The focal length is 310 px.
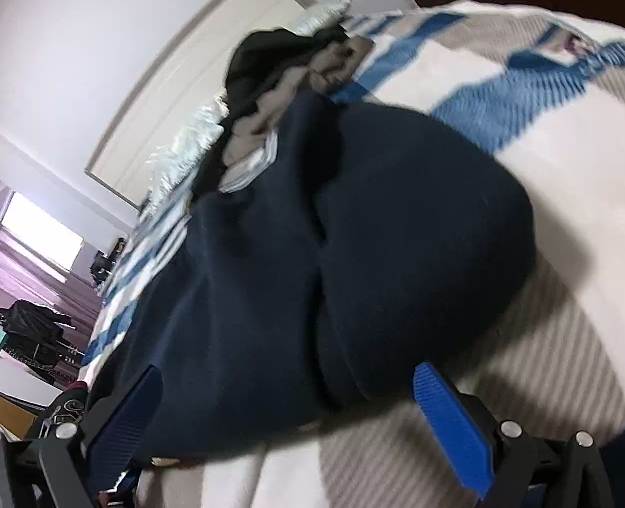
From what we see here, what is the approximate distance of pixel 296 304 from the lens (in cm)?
14.0

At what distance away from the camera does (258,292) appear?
0.160 meters

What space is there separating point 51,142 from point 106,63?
785 millimetres

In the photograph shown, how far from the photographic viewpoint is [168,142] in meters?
1.718

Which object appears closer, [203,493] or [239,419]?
[239,419]

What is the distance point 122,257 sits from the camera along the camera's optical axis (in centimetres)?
152.5

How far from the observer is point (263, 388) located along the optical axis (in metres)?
0.136

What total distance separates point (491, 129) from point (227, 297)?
22.6 cm

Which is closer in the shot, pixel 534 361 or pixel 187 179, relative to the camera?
pixel 534 361

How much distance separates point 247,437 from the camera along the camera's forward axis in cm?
15.5

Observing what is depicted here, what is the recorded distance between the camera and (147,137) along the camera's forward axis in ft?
5.473

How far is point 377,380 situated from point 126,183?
7.389 feet

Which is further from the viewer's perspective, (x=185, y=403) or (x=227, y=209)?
(x=227, y=209)

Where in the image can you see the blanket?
(564, 226)

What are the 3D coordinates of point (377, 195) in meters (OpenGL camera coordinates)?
(0.029, 0.027, -0.135)

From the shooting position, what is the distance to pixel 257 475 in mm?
166

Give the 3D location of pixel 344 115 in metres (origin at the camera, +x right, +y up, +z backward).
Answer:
(0.028, 0.119, -0.244)

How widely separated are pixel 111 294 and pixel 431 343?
4.835 ft
